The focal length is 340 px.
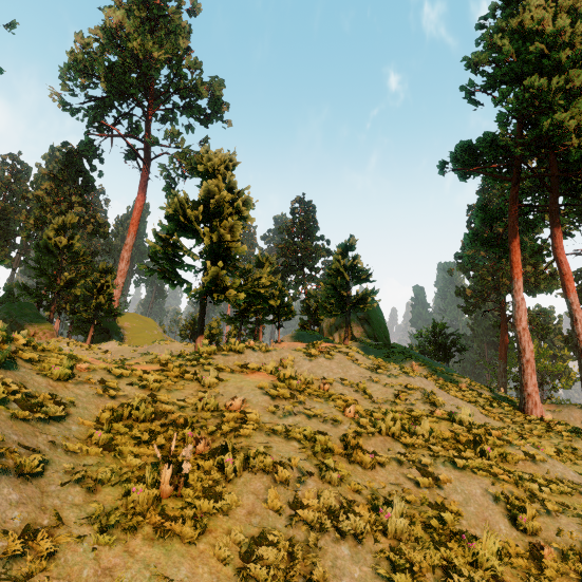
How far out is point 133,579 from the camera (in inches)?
141

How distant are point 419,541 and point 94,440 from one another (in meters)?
5.29

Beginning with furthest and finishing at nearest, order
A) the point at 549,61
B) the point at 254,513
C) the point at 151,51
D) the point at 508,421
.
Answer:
the point at 151,51 → the point at 549,61 → the point at 508,421 → the point at 254,513

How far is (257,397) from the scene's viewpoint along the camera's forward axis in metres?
8.51

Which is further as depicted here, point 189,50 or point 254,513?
point 189,50

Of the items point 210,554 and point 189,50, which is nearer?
point 210,554

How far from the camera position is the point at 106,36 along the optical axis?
39.2m

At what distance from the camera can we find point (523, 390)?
15.3 metres

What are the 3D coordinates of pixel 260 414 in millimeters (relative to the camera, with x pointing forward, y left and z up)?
(7648, 713, -2769)

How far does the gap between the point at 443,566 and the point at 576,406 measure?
17930 millimetres

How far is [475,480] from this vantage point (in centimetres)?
731

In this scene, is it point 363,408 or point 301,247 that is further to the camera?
point 301,247

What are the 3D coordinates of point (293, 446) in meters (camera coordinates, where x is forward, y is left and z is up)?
(6.85, -0.02, -3.10)

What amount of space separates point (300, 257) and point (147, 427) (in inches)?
1779

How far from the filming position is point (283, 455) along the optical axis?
630 cm

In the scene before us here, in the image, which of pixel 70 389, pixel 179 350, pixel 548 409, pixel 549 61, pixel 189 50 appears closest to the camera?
pixel 70 389

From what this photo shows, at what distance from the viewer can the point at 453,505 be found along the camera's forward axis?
652cm

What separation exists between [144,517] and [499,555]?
5.24 m

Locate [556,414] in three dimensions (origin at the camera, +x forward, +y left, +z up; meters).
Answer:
(17.87, -13.34, -6.22)

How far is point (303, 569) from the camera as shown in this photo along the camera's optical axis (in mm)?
4377

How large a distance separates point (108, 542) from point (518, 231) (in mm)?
19956

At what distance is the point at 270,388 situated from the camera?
8909mm

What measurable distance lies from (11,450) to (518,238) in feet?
66.7
